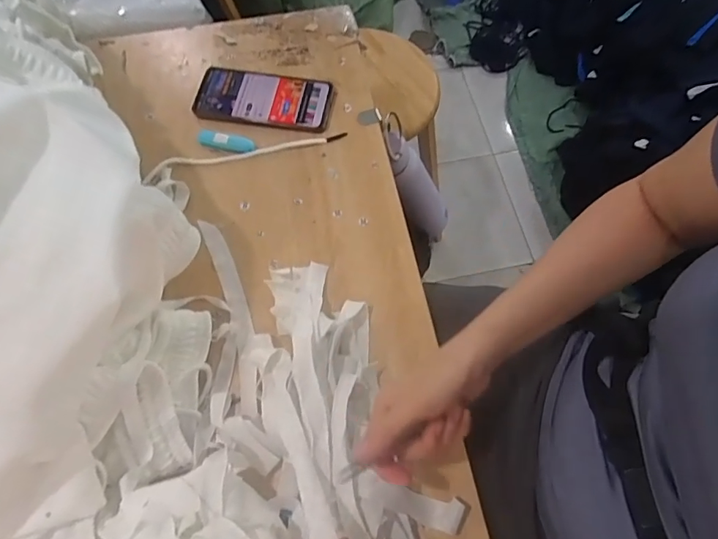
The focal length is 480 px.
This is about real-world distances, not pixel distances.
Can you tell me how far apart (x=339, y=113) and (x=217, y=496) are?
441mm

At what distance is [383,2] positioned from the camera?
157.2cm

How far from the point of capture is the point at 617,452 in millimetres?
340

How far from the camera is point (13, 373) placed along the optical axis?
1.048ft

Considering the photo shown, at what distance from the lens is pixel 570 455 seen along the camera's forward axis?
348 millimetres

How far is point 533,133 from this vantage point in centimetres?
149.5

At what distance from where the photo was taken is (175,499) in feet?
1.28

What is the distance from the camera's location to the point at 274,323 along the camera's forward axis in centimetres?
49.9

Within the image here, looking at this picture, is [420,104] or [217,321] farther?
[420,104]

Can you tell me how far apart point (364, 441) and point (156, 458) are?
0.19m

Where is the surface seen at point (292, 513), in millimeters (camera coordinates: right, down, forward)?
(-56, 209, 416)

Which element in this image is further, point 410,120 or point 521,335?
point 410,120

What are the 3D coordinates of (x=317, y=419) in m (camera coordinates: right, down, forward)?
(-0.034, 0.127, 0.408)

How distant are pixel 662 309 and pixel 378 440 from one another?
20.2 cm

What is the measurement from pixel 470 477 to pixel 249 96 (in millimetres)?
502

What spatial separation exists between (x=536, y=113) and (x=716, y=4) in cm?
56.1

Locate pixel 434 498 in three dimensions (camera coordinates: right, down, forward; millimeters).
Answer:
(68, 204, 423)

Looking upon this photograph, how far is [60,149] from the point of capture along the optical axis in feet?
1.23

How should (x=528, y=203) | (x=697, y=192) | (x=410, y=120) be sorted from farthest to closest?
(x=528, y=203) > (x=410, y=120) > (x=697, y=192)

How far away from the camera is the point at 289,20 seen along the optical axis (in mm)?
672

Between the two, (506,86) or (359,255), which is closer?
(359,255)

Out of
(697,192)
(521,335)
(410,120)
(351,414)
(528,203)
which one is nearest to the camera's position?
(697,192)

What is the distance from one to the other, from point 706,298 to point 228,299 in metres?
0.41
